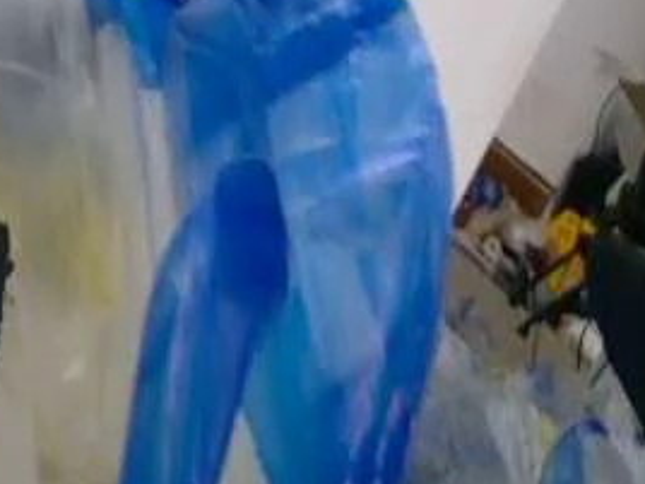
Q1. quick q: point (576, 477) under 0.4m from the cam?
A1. no

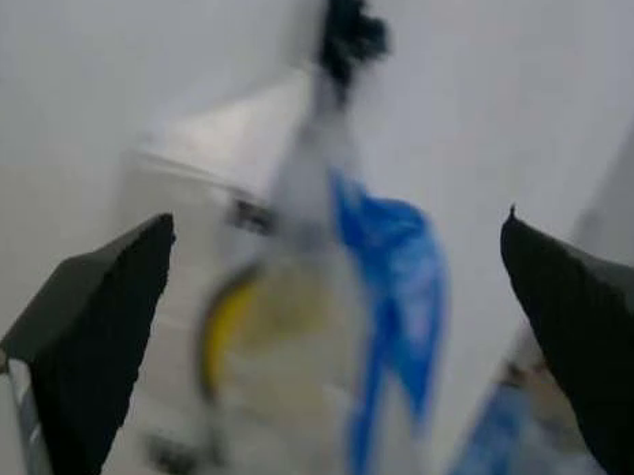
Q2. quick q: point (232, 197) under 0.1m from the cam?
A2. no

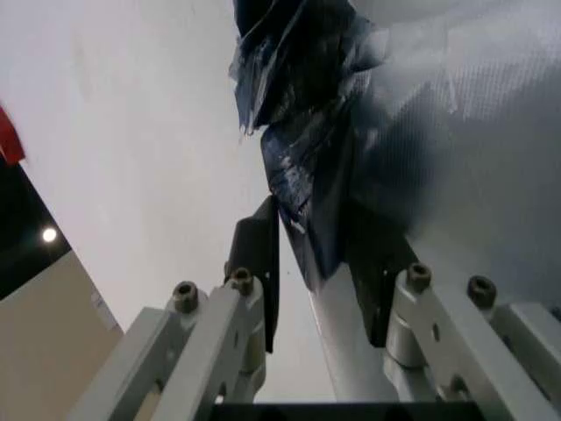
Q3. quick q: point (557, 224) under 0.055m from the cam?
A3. no

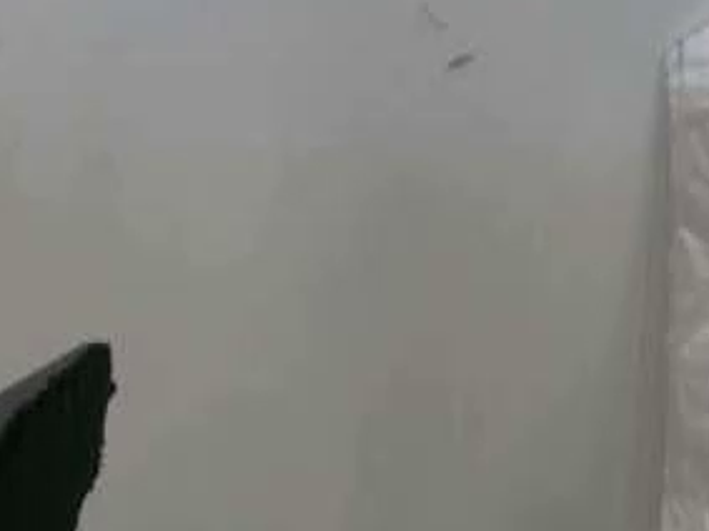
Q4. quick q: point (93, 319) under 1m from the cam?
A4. yes

